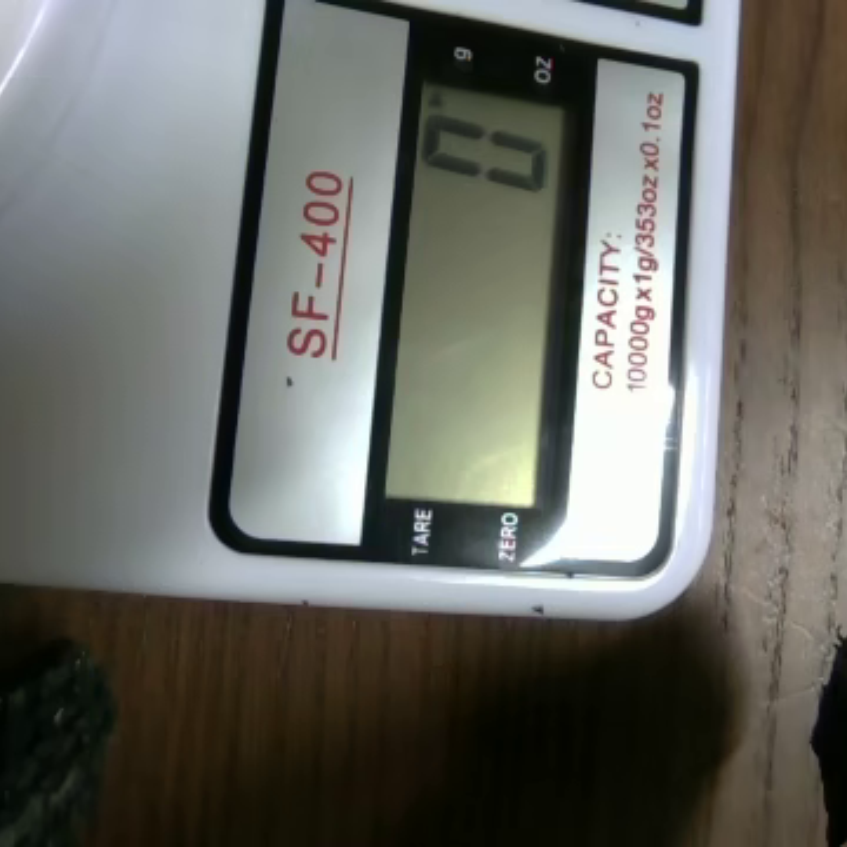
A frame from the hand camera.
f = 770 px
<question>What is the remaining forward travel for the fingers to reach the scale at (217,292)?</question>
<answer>Approx. 16mm.</answer>
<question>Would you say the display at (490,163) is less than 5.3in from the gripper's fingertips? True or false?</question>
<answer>True.</answer>
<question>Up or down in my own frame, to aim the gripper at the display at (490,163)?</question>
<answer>Up.</answer>
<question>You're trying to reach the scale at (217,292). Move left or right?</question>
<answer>Left.</answer>
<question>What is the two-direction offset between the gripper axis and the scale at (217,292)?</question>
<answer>29mm to the left, 47mm up.</answer>
